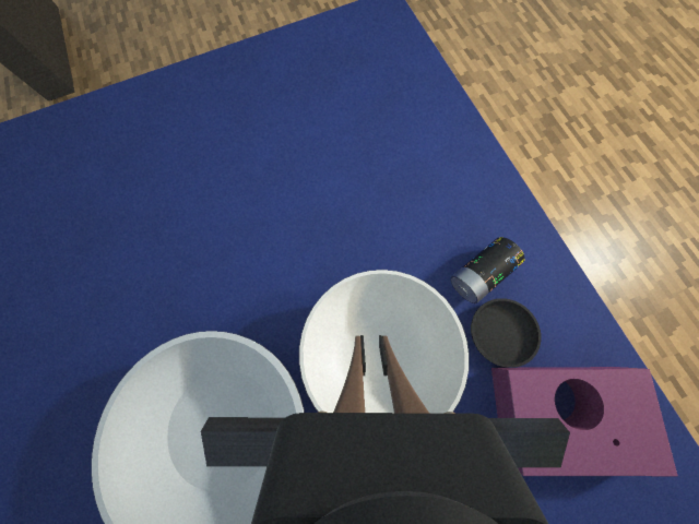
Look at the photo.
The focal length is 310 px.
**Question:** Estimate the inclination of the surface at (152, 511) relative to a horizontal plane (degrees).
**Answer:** 52°.

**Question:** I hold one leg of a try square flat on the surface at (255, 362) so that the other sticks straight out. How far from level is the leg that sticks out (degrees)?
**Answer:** 46°.

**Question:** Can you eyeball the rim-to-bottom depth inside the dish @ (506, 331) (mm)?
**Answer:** 8 mm.

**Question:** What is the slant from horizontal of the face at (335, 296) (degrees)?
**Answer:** 67°.

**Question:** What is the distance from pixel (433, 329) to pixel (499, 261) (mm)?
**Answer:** 85 mm.

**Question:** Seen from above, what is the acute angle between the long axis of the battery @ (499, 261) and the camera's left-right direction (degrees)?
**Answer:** 39°.

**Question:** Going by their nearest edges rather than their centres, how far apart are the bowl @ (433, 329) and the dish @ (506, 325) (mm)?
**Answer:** 28 mm.

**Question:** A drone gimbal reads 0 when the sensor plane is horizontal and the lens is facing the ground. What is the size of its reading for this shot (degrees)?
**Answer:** 16°.

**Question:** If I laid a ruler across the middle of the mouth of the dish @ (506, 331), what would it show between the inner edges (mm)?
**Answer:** 57 mm.

